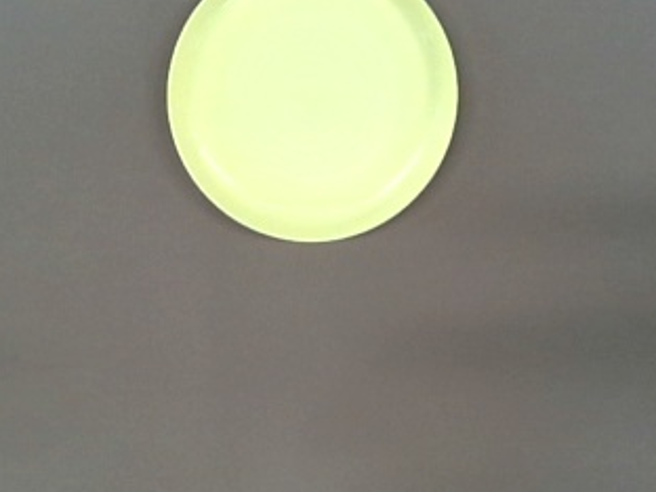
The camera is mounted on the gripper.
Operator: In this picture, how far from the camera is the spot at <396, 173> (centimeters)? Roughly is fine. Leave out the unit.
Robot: 54
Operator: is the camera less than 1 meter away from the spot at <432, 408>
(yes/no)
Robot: yes
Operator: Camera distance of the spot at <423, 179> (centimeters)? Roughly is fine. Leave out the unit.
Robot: 54
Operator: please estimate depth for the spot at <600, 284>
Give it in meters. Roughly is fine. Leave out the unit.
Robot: 0.57
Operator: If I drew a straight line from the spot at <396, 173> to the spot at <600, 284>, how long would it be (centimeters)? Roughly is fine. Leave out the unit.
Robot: 16
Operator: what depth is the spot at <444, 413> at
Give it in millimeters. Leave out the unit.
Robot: 591
